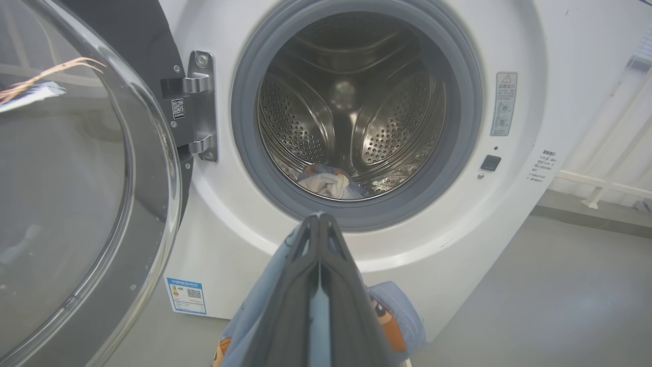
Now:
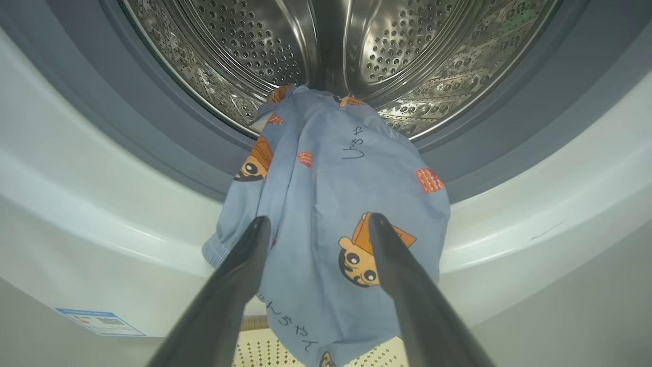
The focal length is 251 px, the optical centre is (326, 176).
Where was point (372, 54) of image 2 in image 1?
[369, 147]
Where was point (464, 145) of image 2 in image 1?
[403, 197]
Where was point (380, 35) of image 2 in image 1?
[374, 136]
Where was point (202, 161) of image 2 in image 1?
[286, 193]
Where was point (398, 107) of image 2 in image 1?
[384, 179]
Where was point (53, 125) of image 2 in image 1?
[240, 172]
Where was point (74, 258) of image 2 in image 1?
[212, 236]
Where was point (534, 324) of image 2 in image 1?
[488, 350]
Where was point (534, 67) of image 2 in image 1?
[429, 165]
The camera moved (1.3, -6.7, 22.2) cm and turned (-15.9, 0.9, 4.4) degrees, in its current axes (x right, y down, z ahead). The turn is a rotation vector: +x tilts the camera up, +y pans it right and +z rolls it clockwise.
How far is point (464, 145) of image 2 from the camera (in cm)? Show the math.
Match in image 1: (403, 197)
Lens distortion: small
Corrected for the turn = (403, 197) rotated by (15.9, -0.9, -4.4) degrees = (399, 121)
Shift in x = 399 - 464 = -65 px
Pixels from centre = 399 - 326 = 73 px
Depth = (focal length × move right - pixels from centre × move ahead) / shift = (251 × 1.3 - 73 × 22.2) / (-65) = (326.3 - 1620.6) / (-65) = -1294.3 / (-65) = 19.9 cm
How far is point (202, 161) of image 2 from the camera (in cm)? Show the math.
Match in image 1: (286, 193)
Lens distortion: small
Corrected for the turn = (286, 193) rotated by (15.9, -0.9, -4.4) degrees = (280, 126)
Shift in x = 280 - 202 = 78 px
Pixels from centre = 280 - 326 = -46 px
Depth = (focal length × move right - pixels from centre × move ahead) / shift = (251 × 1.3 - (-46) × 22.2) / 78 = (326.3 - (-1021.2)) / 78 = 1347.5 / 78 = 17.3 cm
